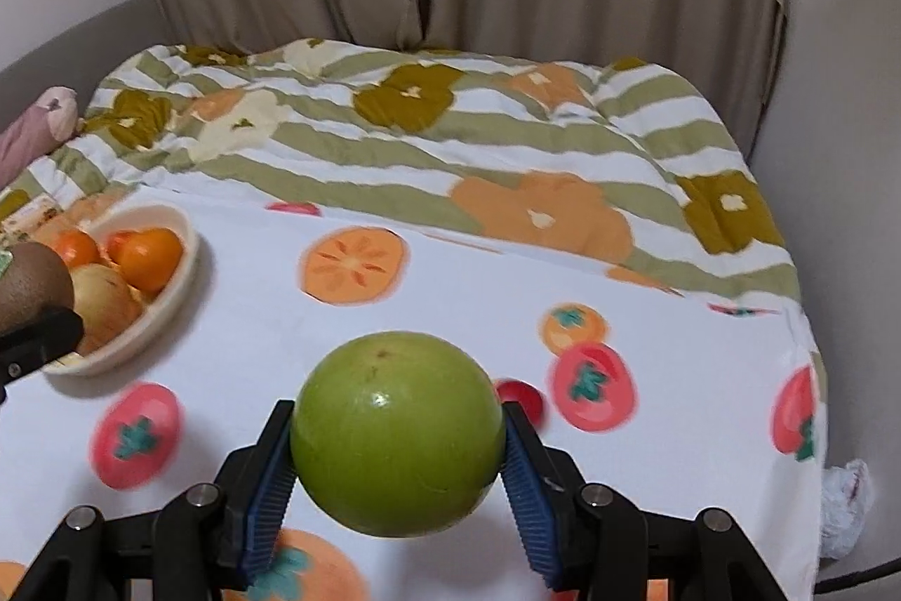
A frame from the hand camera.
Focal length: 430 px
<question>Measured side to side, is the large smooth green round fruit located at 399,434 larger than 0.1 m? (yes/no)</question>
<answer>no</answer>
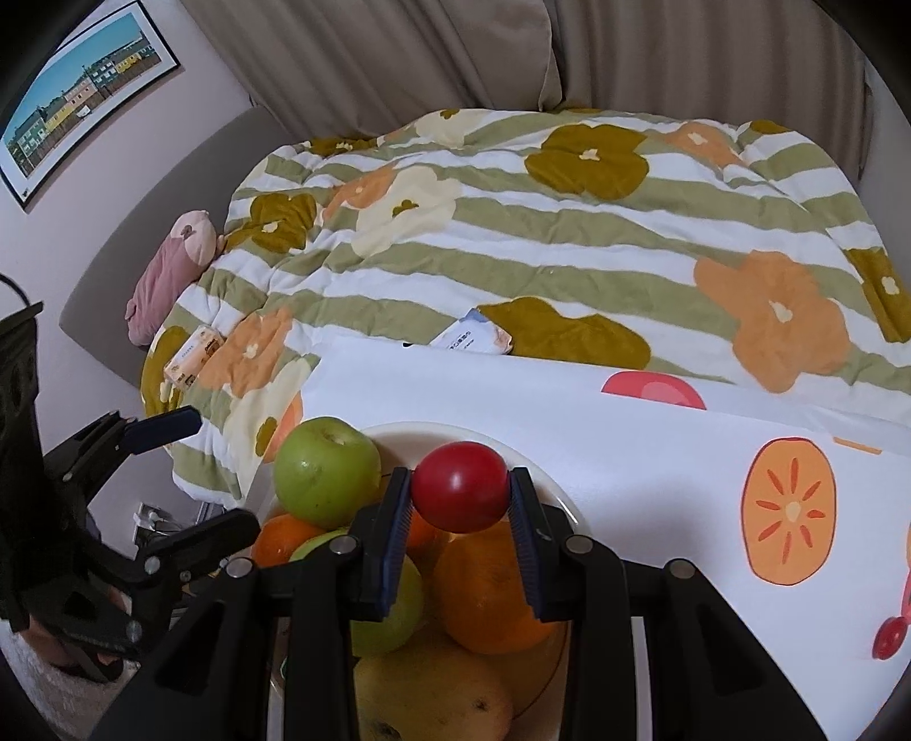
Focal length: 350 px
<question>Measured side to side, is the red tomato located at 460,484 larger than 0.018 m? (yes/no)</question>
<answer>yes</answer>
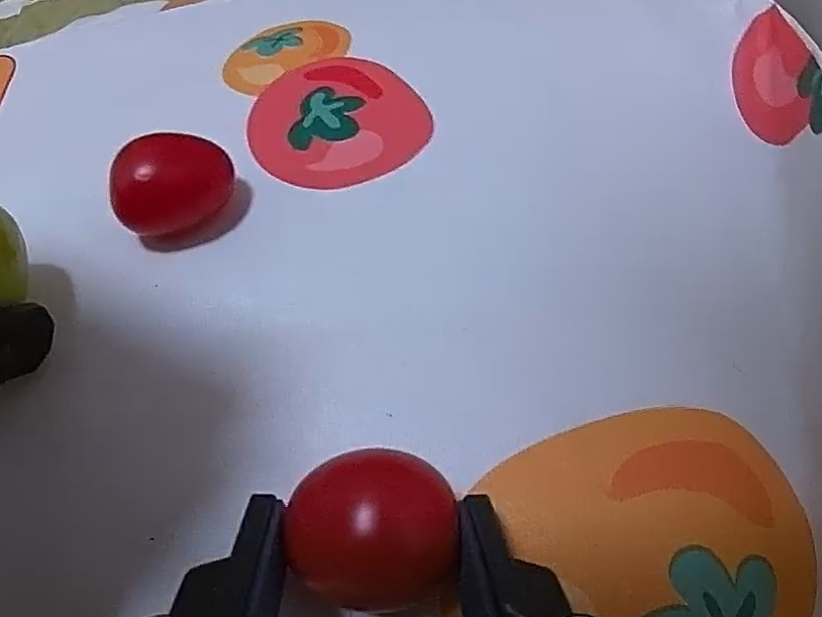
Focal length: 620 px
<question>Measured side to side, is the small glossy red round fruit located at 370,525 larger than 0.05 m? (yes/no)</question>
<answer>no</answer>
